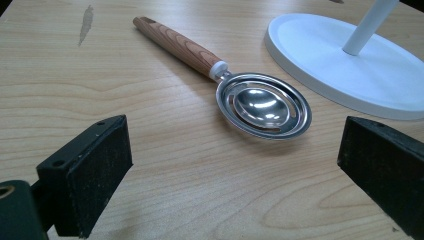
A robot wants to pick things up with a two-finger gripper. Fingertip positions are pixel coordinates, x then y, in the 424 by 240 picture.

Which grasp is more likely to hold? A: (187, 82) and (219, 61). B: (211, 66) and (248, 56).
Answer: A

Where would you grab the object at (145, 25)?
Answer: [[188, 82], [231, 69]]

